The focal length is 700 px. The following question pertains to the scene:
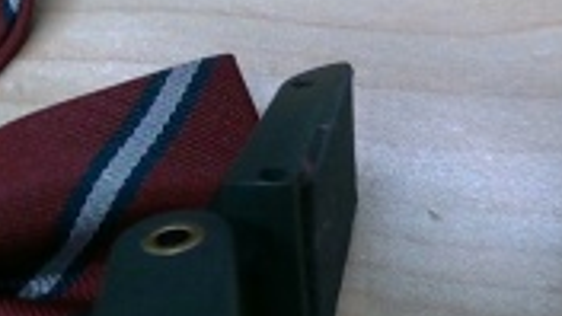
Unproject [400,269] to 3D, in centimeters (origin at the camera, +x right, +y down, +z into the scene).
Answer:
(1.8, 1.7, 10.5)

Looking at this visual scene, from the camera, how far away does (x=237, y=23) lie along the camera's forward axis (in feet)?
0.420

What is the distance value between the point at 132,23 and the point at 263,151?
65 millimetres

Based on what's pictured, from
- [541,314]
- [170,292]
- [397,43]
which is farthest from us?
[397,43]

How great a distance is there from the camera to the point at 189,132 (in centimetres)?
10.6

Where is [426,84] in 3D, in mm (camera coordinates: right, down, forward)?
(25, -12, 116)

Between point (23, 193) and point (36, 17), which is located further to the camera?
point (36, 17)

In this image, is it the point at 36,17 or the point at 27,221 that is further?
the point at 36,17

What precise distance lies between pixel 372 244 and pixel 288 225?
4.0cm

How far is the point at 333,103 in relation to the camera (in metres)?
0.085

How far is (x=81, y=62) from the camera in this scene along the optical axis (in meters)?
0.130

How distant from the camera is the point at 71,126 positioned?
11.2 cm

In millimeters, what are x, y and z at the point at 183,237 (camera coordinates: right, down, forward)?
(-9, 7, 71)

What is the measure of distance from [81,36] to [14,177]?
33 millimetres

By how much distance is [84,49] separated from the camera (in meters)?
0.131

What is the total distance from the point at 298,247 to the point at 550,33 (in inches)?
2.78

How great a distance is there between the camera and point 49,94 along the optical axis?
129 millimetres

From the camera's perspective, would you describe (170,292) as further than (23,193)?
No

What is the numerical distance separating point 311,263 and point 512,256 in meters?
0.043

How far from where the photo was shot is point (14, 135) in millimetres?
114

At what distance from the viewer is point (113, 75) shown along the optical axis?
12.8 cm

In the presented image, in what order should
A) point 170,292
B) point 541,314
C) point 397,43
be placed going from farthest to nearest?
point 397,43 > point 541,314 > point 170,292
